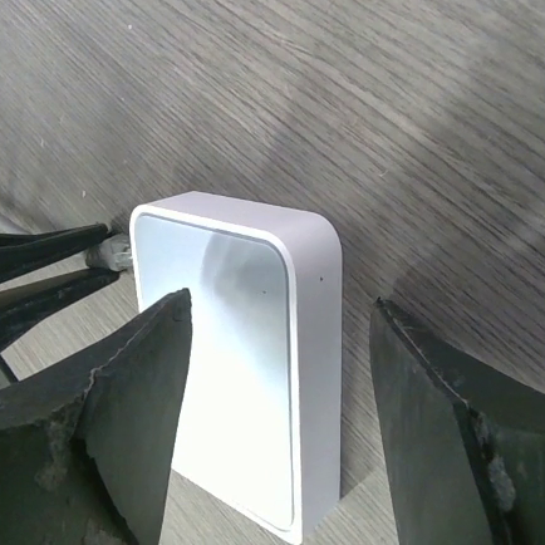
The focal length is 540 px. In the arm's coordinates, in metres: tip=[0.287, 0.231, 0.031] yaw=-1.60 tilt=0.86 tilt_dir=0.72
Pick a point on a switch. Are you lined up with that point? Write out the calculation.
Switch: at (253, 344)
Where the gripper would land if lowered straight down: (274, 306)
Gap right in the image ≈ -0.005 m
Gap up in the image ≈ -0.012 m
Image right, in the arm's axes = (cos(yaw), sin(yaw)) = (cos(-1.60), sin(-1.60)) = (-0.029, -1.000)
Image up, in the arm's axes = (-sin(yaw), cos(yaw)) = (1.000, -0.029)
Move = gap right · image right + gap up · image up = -0.005 · (-0.029, -1.000) + (-0.012) · (1.000, -0.029) = (-0.012, 0.005) m
Target = tip + move = (0.287, 0.231) + (-0.012, 0.005) = (0.275, 0.236) m
Length of the move = √((-0.012)² + 0.005²) = 0.013 m
Lined up (within 0.02 m)? 0.013 < 0.02, so yes
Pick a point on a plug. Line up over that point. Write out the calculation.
Plug: at (114, 250)
Where the gripper would land if lowered straight down: (274, 306)
Gap right in the image ≈ -0.097 m
Gap up in the image ≈ -0.007 m, ignoring height (the point only appears above the landing spot because of the viewpoint)
Image right, in the arm's axes = (cos(yaw), sin(yaw)) = (cos(-1.60), sin(-1.60)) = (-0.029, -1.000)
Image up, in the arm's axes = (-sin(yaw), cos(yaw)) = (1.000, -0.029)
Move = gap right · image right + gap up · image up = -0.097 · (-0.029, -1.000) + (-0.007) · (1.000, -0.029) = (-0.004, 0.097) m
Target = tip + move = (0.287, 0.231) + (-0.004, 0.097) = (0.283, 0.328) m
Length of the move = √((-0.004)² + 0.097²) = 0.097 m
Already lined up (within 0.02 m)? 0.097 ≥ 0.02, so no
